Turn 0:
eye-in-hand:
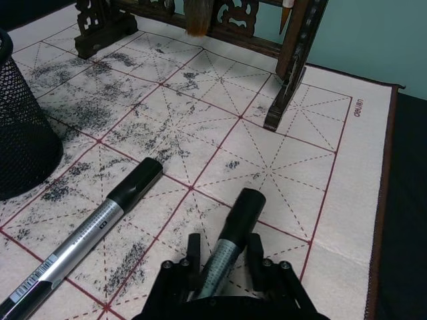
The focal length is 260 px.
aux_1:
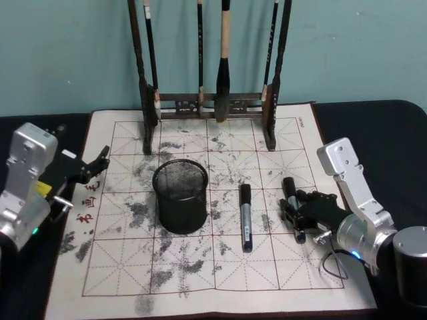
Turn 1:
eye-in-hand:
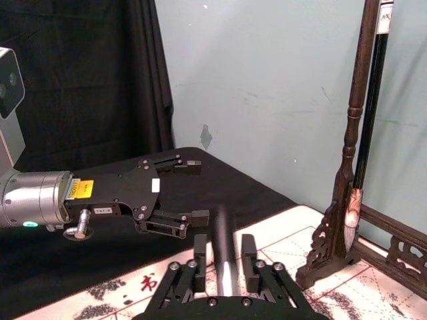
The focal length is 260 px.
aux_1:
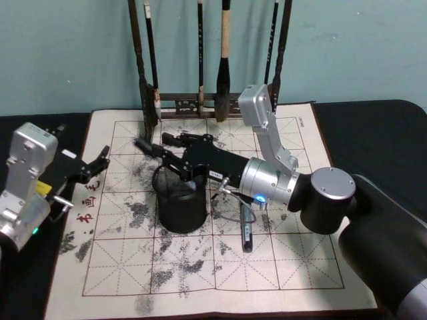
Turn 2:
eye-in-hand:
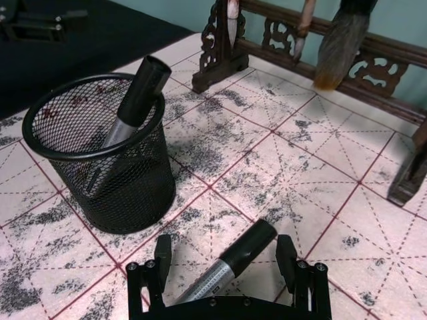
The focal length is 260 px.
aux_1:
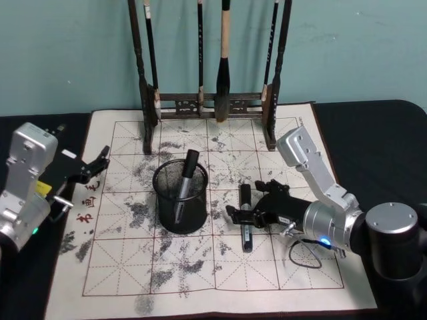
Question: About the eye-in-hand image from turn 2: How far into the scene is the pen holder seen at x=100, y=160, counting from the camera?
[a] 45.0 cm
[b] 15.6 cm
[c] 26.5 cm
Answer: [b]

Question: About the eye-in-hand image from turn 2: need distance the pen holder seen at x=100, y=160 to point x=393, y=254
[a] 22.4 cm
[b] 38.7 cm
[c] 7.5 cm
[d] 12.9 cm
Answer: [a]

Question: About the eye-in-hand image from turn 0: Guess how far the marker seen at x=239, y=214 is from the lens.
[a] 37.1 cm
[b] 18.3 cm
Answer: [b]

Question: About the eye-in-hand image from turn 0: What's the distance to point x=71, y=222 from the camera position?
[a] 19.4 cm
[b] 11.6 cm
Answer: [a]

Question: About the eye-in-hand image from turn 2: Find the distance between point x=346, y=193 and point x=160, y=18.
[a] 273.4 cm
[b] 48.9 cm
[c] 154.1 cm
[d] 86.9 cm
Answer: [b]

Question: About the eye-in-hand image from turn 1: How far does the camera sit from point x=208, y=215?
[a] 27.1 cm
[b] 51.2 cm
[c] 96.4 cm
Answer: [a]

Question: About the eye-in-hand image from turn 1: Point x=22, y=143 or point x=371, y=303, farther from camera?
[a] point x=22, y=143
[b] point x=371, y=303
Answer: [b]

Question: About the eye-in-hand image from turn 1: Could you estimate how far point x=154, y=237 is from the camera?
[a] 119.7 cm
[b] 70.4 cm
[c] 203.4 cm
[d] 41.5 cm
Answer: [d]

